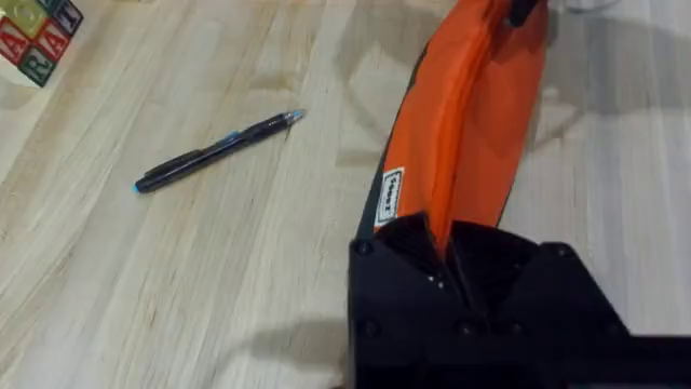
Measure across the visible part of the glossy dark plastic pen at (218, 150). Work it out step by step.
True size ~ 14.6 cm
Opposite edges: (135, 187), (305, 112)
Size in the image = sqrt((305 - 135)**2 + (187 - 112)**2) = 186 px
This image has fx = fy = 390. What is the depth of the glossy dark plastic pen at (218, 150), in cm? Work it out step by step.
Depth = focal length * true size / size in the image = 390 * 14.6 / 186 = 30.6 cm
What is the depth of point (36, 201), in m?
0.315
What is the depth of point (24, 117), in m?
0.352
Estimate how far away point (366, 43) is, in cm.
35.4
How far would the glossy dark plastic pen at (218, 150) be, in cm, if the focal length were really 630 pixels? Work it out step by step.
Depth = focal length * true size / size in the image = 630 * 14.6 / 186 = 49.5 cm
